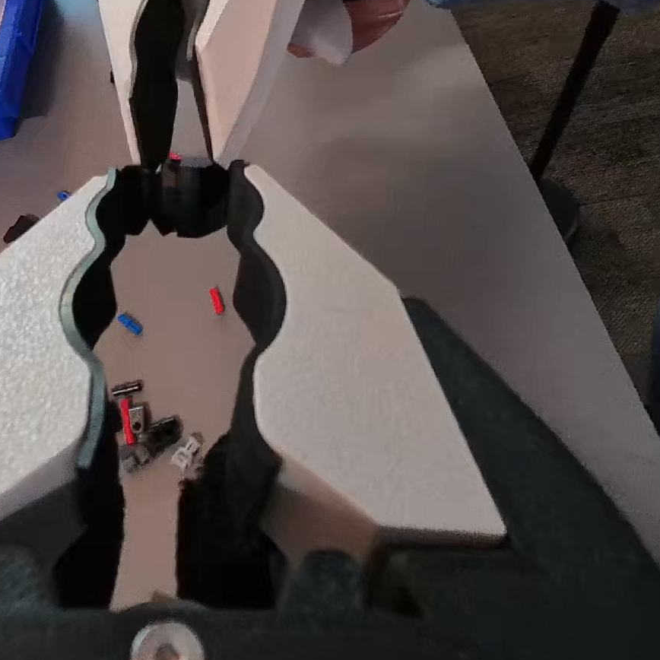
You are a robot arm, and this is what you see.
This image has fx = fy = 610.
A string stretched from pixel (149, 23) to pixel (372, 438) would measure 12.2 centimeters.
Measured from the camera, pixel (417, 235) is 36.3 centimeters away.
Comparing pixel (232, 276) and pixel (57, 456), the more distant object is pixel (232, 276).
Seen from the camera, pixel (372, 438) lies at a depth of 7.8 centimeters.
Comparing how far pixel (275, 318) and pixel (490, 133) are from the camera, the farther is pixel (490, 133).
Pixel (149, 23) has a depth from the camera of 14.2 centimeters.
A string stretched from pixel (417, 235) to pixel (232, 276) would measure 10.6 centimeters.
